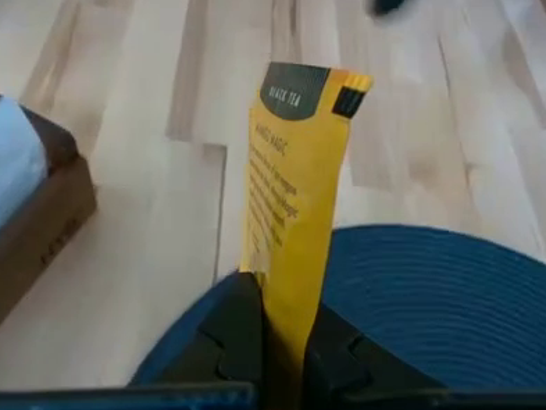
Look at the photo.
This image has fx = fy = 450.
1. The spot at (40, 362) or the spot at (349, 159): which one is farther away from the camera?
a. the spot at (349, 159) b. the spot at (40, 362)
a
2. What distance separates the spot at (421, 211) from the spot at (304, 382)?
a. 26.1 centimeters b. 66.2 centimeters c. 105.3 centimeters d. 41.6 centimeters
a
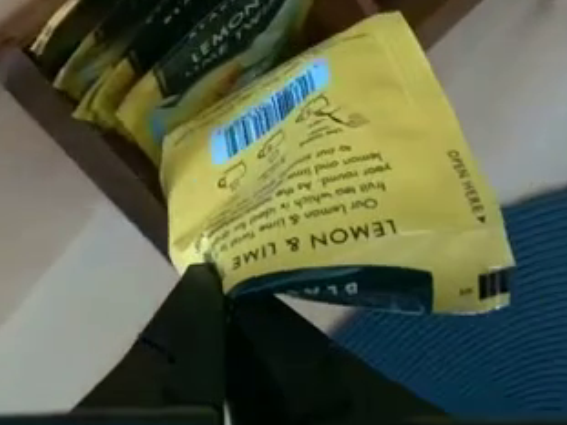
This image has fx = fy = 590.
3. The spot at (250, 143) or the spot at (480, 141): which one is farther away from the camera?
a. the spot at (250, 143) b. the spot at (480, 141)
b
4. What distance separates the spot at (250, 143) from the spot at (237, 327)?
a. 8.1 centimeters b. 1.9 centimeters c. 16.8 centimeters d. 3.9 centimeters
d
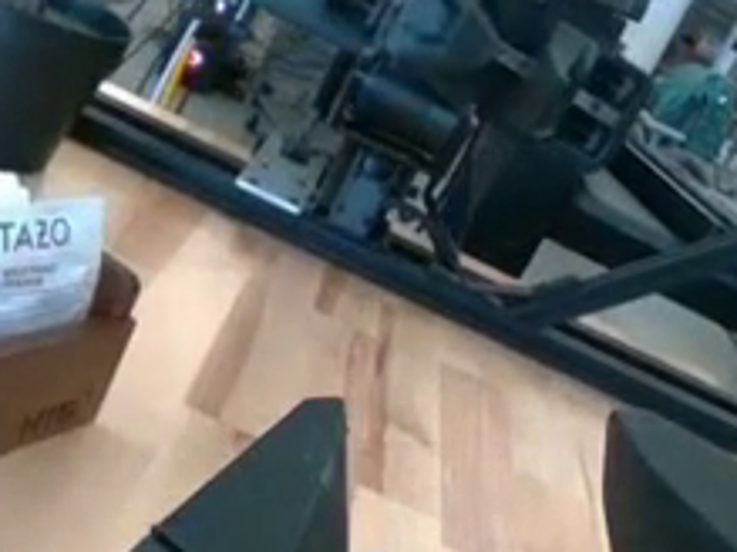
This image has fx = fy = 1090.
5. The spot at (122, 425) or the spot at (573, 432): which one is farther away from the camera?
a. the spot at (122, 425) b. the spot at (573, 432)
b
6. What distance separates the spot at (674, 375) from the spot at (455, 459)?
a. 24.3 centimeters b. 16.0 centimeters c. 36.9 centimeters
a
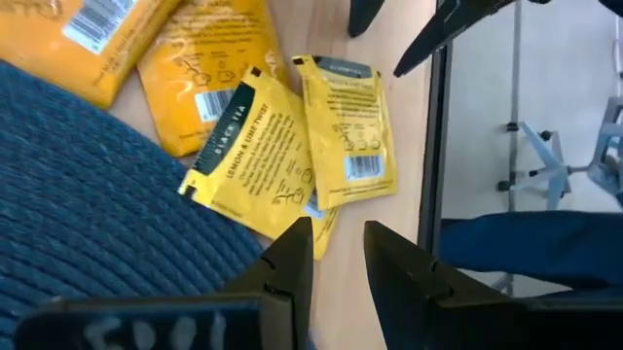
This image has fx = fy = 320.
7. The spot at (399, 138) or the spot at (423, 256): which one is farther away from the camera?
a. the spot at (423, 256) b. the spot at (399, 138)
b
8. What distance separates the spot at (399, 138) from the spot at (498, 116)?
a. 47.3 centimeters b. 187.4 centimeters c. 94.2 centimeters
b
